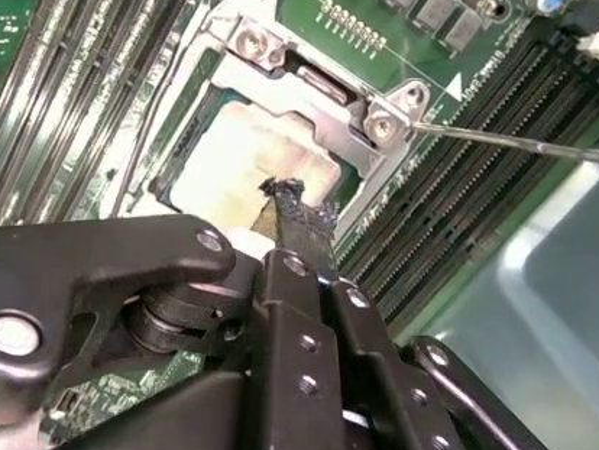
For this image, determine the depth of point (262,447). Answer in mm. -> 66 mm
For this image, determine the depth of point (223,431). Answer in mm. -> 75 mm
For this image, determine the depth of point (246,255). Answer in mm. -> 126 mm
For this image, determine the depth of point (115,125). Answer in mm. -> 170 mm
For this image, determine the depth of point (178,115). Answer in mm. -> 171 mm
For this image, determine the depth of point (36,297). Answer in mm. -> 73 mm
